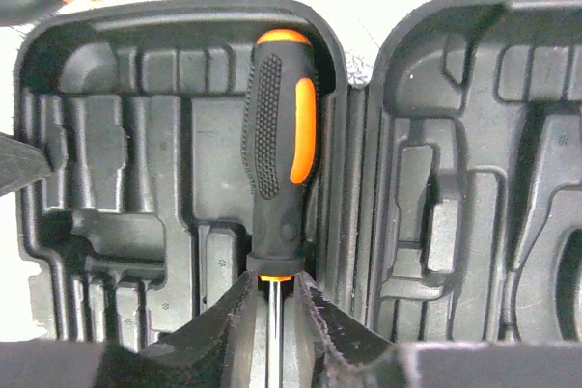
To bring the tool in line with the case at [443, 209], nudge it right.
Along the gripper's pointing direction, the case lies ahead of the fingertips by two centimetres.
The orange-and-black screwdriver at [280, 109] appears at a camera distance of fourteen centimetres.
